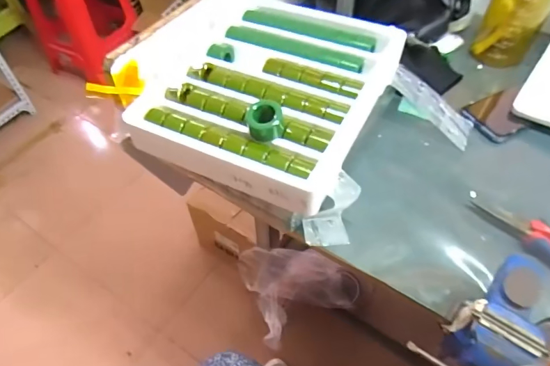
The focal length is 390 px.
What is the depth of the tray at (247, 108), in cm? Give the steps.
Edges: (149, 62), (353, 146)
True size ≈ 29.8 cm
Size in the image = √((353 - 149)² + (146 - 62)²) = 221 px
Depth = focal length · true size / size in the image = 390 · 29.8 / 221 = 52.6 cm
